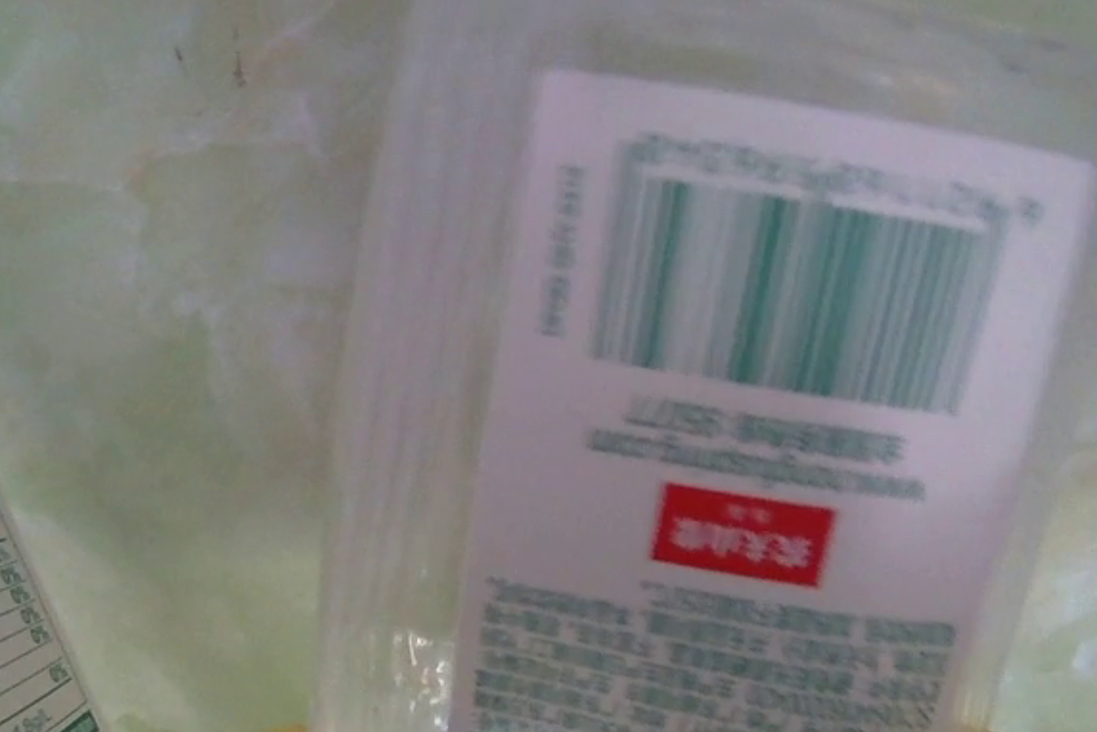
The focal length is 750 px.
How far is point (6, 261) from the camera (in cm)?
11.2
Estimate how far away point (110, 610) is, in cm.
12.4
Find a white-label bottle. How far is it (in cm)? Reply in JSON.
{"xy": [724, 537], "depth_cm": 6.4}
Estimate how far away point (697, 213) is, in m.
0.063
